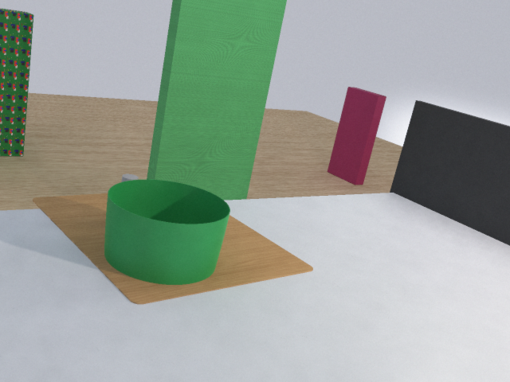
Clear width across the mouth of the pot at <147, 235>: 0.20m
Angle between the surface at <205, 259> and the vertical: 4 degrees
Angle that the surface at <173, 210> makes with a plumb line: 4 degrees
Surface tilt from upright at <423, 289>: 90 degrees
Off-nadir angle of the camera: 73 degrees
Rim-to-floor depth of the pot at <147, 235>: 0.10m
